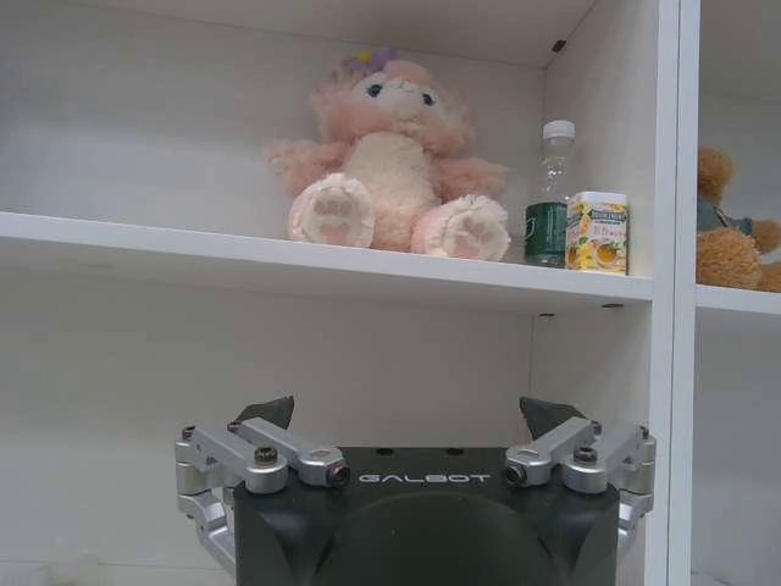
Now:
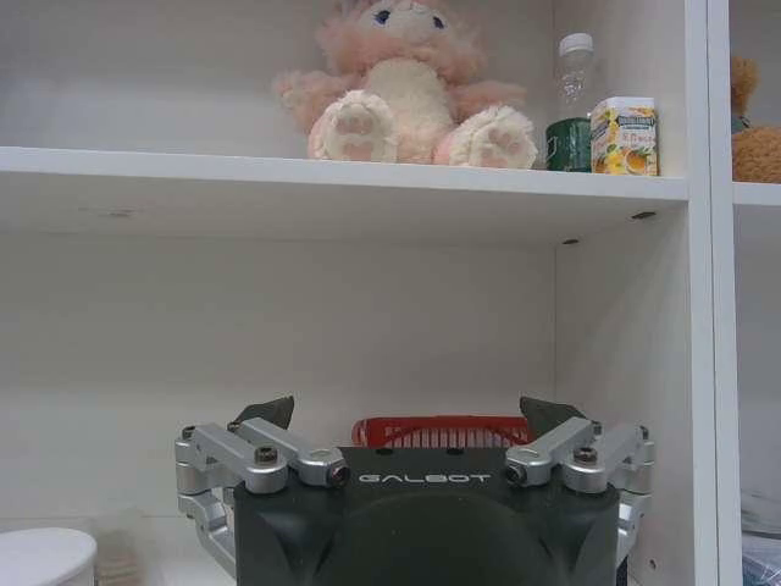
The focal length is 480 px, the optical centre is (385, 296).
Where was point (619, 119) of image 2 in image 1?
[592, 212]
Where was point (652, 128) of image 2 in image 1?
[623, 224]
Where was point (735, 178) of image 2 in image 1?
[699, 281]
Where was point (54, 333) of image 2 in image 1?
[29, 372]
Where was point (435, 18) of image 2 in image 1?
[424, 96]
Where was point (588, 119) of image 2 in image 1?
[565, 205]
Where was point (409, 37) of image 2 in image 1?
[398, 112]
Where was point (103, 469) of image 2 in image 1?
[64, 512]
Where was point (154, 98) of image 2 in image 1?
[150, 146]
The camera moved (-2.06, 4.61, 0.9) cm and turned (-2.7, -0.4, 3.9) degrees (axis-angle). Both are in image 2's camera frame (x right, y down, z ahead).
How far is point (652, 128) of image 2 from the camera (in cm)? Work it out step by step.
Same point in image 1: (623, 224)
Lens distortion: small
With the camera's turn undone = (623, 224) rotated by (2.7, 0.4, -3.9) degrees = (623, 184)
Shift in y = 184 - 128 = 56 px
Pixels from centre = 184 - 296 = -112 px
Depth = (focal length * move down - pixels from centre * move ahead) / shift = (480 * 4.61 - (-112) * 0.9) / 56 = (2212.8 - (-100.8)) / 56 = 2313.6 / 56 = 41.3 cm
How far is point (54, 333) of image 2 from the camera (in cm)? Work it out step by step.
Same point in image 1: (29, 372)
Lens distortion: small
With the camera's turn undone = (29, 372) rotated by (2.7, 0.4, -3.9) degrees = (42, 372)
Shift in y = 372 - 333 = 39 px
Pixels from centre = 372 - 296 = 76 px
Depth = (focal length * move down - pixels from centre * move ahead) / shift = (480 * 4.61 - 76 * 0.9) / 39 = (2212.8 - 68.4) / 39 = 2144.4 / 39 = 55.0 cm
